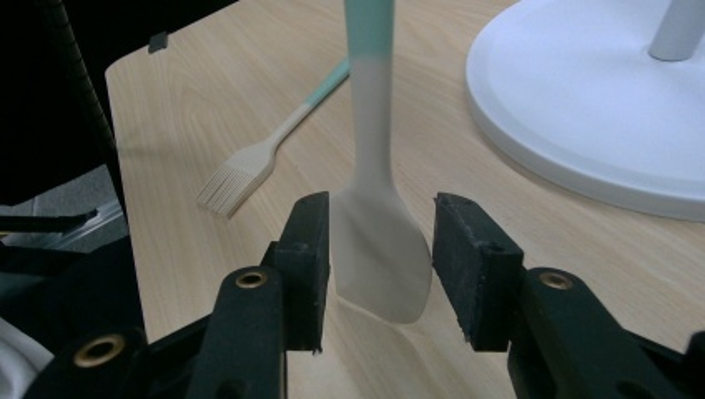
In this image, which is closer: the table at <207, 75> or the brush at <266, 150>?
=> It's the brush.
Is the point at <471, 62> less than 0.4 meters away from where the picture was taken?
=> Yes
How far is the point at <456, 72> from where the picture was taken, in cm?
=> That's 24.3 centimeters.
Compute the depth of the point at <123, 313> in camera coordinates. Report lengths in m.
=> About 0.283 meters.
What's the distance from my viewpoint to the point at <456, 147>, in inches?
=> Somewhere near 7.9 inches.
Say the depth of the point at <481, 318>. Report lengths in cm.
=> Roughly 7.1 centimeters from the viewpoint.
